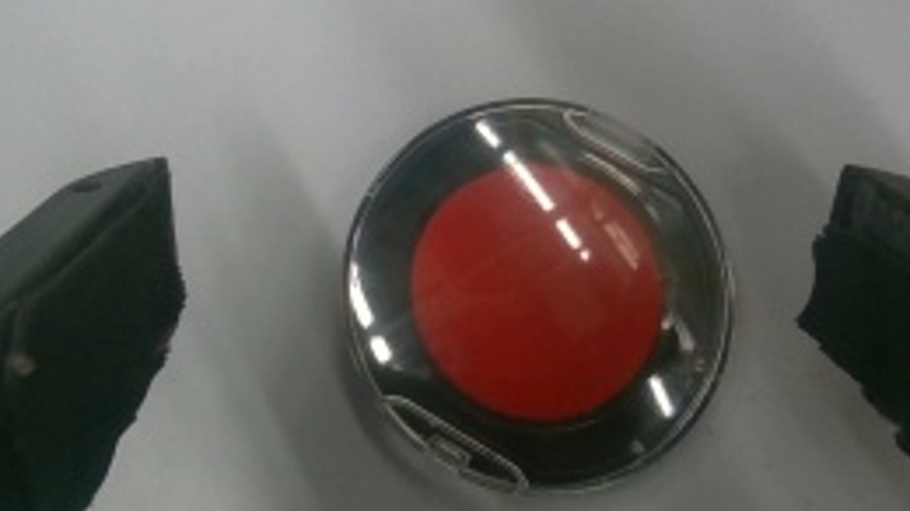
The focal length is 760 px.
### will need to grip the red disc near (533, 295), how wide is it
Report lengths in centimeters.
Around 4.0 cm.

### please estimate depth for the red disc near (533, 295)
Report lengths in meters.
Around 0.120 m.

